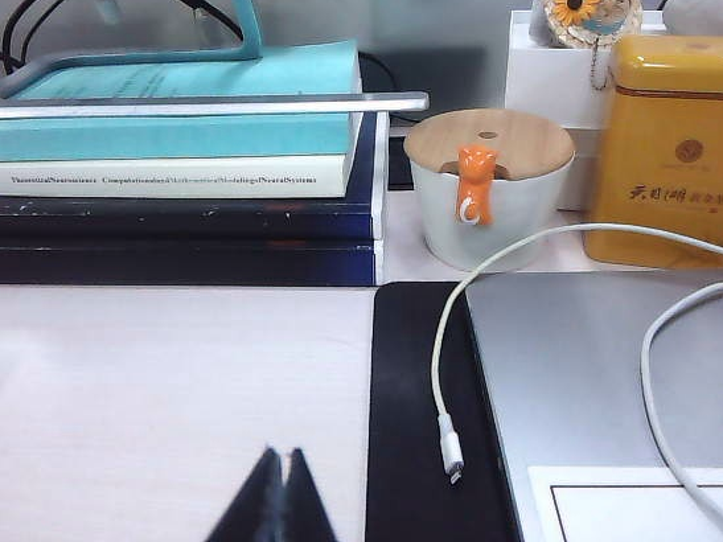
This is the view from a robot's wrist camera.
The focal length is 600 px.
Reading the picture like a line of English text, which of the white cup or the laptop would you reach last?
Answer:
The laptop.
A card covers exactly one half of the image, left or right. Which half must it be if the white cup is hidden?
Answer:
Right.
Dragging the laptop to the left in the image: away from the centre or toward the centre?
Answer:
Toward the centre.
A vertical line starts at the photo's centre and slides sideways. To reach a side edge without ever crossing the yellow tin at [684, 146], which way should it slide, right or left?
Answer:
Left.
